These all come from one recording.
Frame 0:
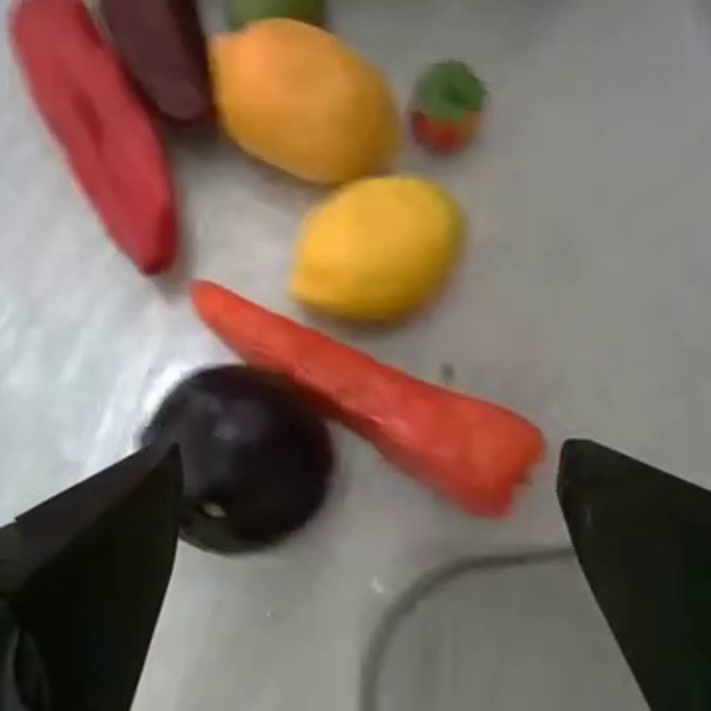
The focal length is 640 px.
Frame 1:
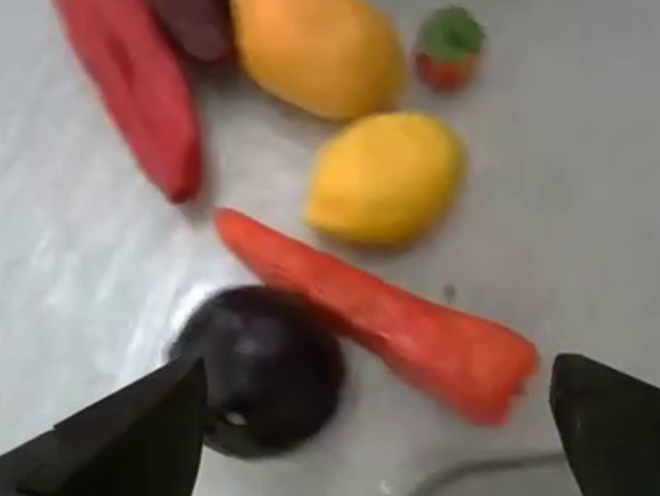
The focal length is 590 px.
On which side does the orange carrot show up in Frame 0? right
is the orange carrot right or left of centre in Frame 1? right
